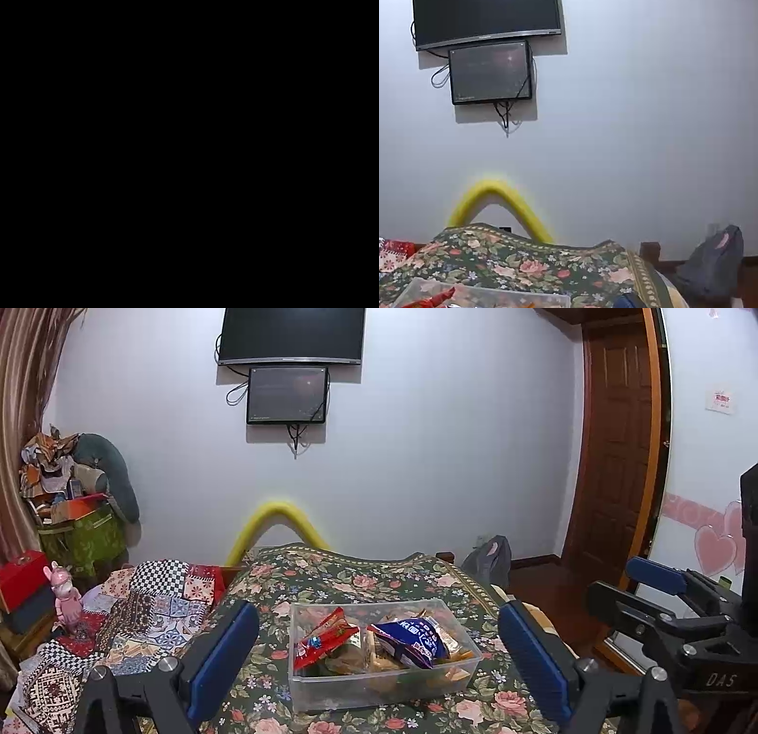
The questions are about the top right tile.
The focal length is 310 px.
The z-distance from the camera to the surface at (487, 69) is 138.9 cm.
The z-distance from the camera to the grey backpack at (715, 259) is 132.3 cm.
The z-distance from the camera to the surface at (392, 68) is 143.1 cm.
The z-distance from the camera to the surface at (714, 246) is 141.0 cm.
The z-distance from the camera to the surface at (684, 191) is 160.4 cm.
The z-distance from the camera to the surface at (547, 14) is 136.6 cm.
